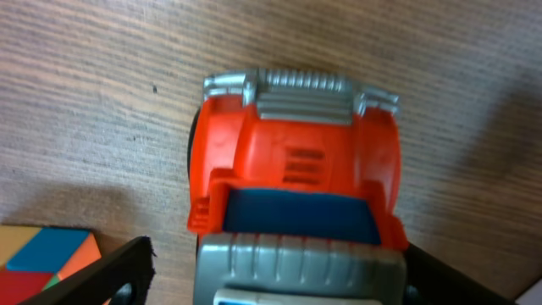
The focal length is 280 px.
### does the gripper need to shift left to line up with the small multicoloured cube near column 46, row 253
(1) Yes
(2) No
1

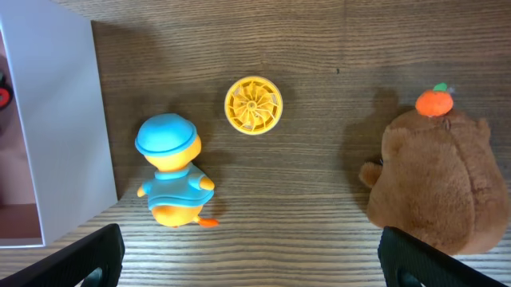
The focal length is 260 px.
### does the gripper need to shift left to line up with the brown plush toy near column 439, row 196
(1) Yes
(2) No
2

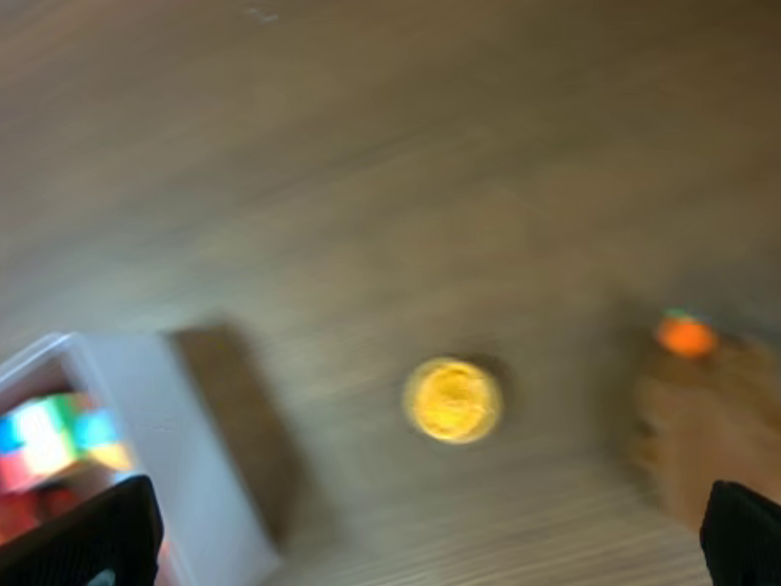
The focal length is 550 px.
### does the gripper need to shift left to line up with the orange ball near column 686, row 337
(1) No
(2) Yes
1

